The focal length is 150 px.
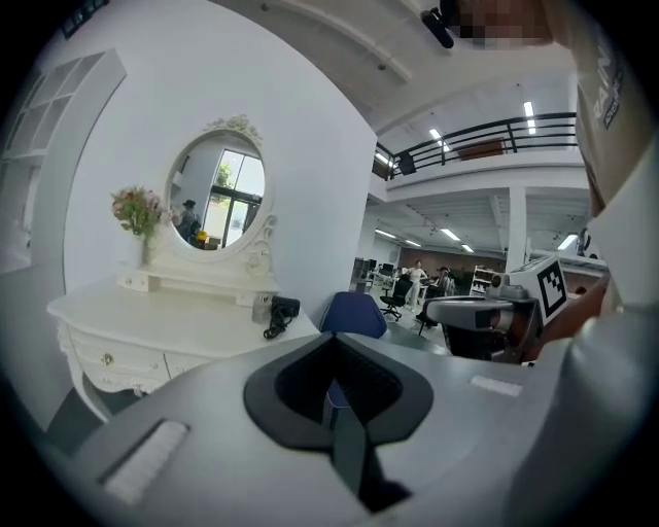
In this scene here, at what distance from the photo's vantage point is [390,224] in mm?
4166

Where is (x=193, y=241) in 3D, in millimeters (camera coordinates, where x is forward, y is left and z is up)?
(584, 654, 87)

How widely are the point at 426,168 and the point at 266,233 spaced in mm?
3052

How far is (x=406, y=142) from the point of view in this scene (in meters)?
3.90

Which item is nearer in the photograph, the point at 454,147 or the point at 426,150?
the point at 454,147

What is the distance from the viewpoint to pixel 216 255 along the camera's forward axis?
603 mm

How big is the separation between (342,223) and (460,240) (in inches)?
187.52

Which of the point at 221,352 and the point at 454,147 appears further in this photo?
the point at 454,147

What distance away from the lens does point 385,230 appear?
412.3 cm

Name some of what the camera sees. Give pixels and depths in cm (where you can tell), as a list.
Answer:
- round mirror [217, 196]
- dryer [281, 310]: 54.6 cm
- container [262, 306]: 50.6 cm

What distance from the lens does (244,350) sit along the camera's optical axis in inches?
13.58

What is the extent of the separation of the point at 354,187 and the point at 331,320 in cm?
85.9

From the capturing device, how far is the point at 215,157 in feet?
1.85

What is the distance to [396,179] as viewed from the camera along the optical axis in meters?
2.97

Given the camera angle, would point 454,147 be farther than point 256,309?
Yes

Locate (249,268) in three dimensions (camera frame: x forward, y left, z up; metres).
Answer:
(0.682, 0.389, -0.039)

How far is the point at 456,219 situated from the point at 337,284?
3.97 metres

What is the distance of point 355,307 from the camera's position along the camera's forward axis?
0.96 m
